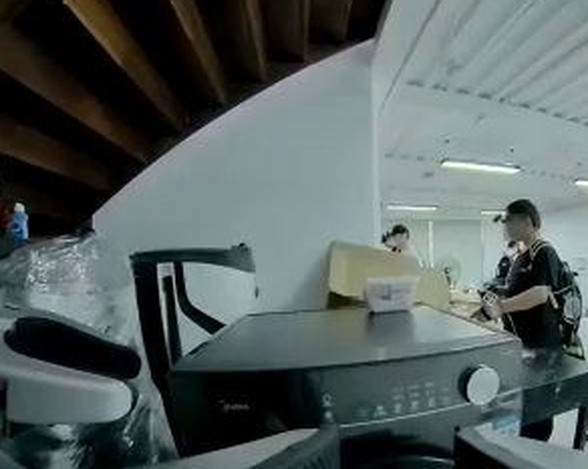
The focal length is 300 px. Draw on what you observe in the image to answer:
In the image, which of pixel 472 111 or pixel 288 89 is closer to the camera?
pixel 288 89

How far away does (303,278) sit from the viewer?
1.847 m

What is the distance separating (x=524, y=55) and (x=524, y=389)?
2.416 metres

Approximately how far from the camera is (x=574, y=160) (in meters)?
3.230

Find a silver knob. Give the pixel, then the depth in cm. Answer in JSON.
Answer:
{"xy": [482, 385], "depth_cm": 37.3}

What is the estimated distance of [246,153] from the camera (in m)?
1.882

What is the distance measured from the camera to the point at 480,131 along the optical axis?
10.192 ft

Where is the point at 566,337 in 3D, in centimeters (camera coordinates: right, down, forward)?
(145.8, 53.7, 115.5)

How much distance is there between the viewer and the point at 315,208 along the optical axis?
187.9 centimetres

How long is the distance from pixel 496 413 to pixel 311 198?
1.609m

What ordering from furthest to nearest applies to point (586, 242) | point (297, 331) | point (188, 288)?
point (586, 242) > point (188, 288) > point (297, 331)

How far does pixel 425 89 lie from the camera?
99.95 inches

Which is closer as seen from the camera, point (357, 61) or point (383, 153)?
point (357, 61)

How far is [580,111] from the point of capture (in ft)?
7.216

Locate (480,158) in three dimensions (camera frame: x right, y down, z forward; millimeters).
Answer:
(2602, -1205, 3846)

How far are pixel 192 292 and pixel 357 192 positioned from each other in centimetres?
113.2

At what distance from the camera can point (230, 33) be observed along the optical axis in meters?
1.424

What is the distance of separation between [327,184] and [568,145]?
11.585ft
